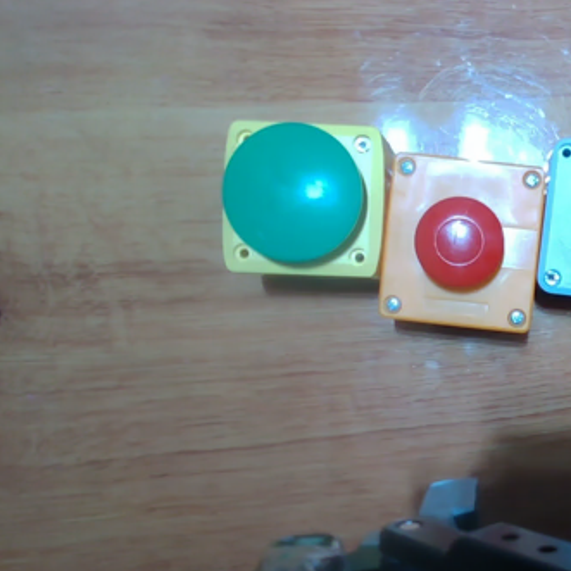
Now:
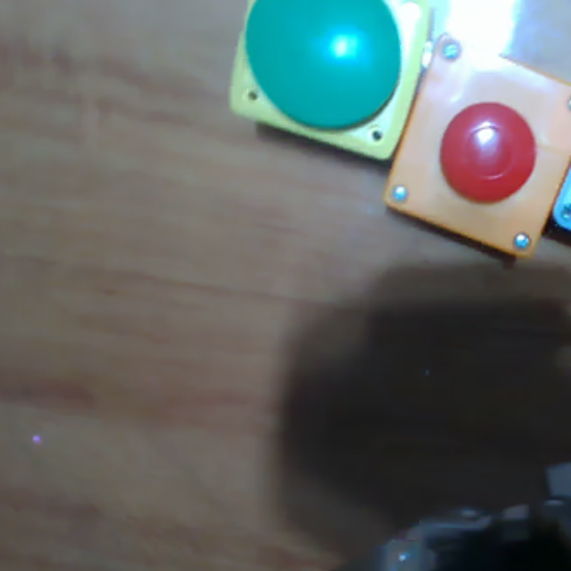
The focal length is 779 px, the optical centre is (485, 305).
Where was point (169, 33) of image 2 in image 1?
[171, 227]
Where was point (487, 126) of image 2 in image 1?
[452, 219]
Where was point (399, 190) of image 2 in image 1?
[392, 301]
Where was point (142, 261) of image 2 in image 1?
[186, 436]
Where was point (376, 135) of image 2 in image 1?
[359, 256]
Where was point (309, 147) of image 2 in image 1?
[313, 290]
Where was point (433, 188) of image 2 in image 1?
[422, 291]
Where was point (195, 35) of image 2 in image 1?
[193, 222]
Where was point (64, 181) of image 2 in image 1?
[105, 381]
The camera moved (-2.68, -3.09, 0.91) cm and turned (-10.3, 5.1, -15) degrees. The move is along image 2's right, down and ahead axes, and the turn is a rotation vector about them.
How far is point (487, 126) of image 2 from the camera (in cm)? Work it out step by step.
Match in image 1: (452, 219)
Lens distortion: small
With the camera's turn undone = (452, 219) rotated by (10.3, -5.1, 15) degrees = (423, 58)
Parallax in y = 58 - 126 = -68 px
Pixels from centre = 58 - 305 = -247 px
Depth = (focal length × move down - pixels from centre × move ahead) / parallax = (779 × (-3.09) - (-247) × 0.91) / (-68) = (-2407.11 - (-224.77)) / (-68) = -2182.34 / (-68) = 32.1 cm
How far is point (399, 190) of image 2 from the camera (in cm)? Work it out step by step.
Match in image 1: (392, 301)
Lens distortion: small
With the camera's turn undone = (392, 301) rotated by (10.3, -5.1, 15) degrees = (342, 125)
Parallax in y = 125 - 190 = -65 px
Pixels from centre = 125 - 305 = -180 px
Depth = (focal length × move down - pixels from centre × move ahead) / parallax = (779 × (-3.09) - (-180) × 0.91) / (-65) = (-2407.11 - (-163.8)) / (-65) = -2243.31 / (-65) = 34.5 cm
